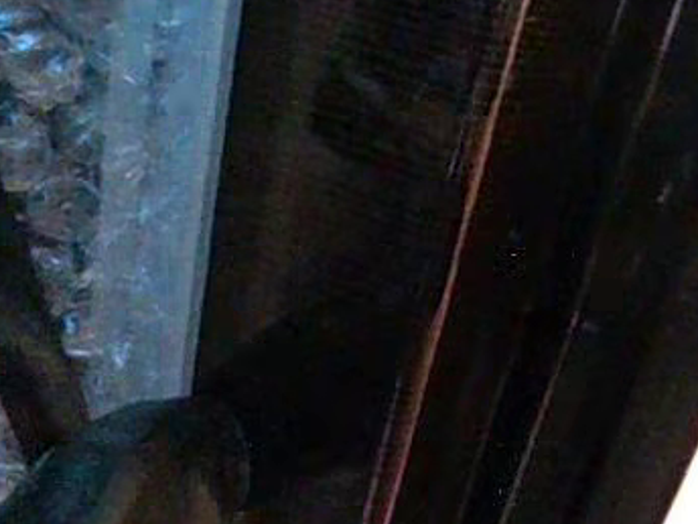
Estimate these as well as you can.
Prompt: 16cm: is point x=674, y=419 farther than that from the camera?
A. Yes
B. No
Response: B

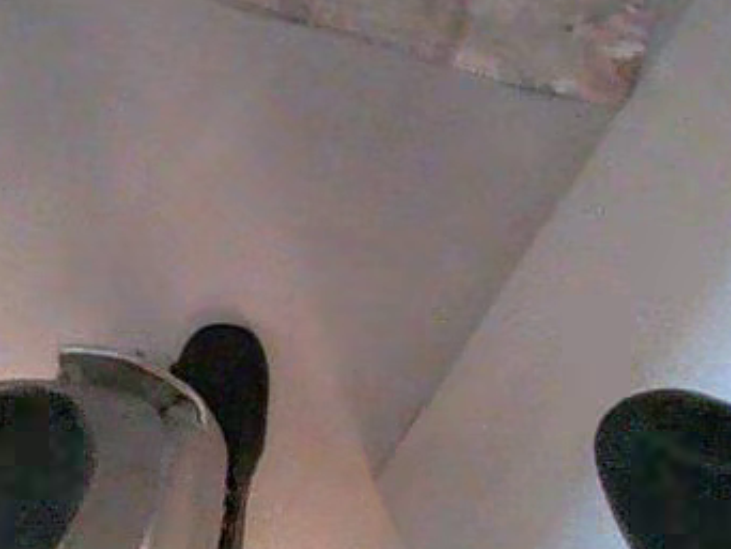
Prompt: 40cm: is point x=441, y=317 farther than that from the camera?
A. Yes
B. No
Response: A

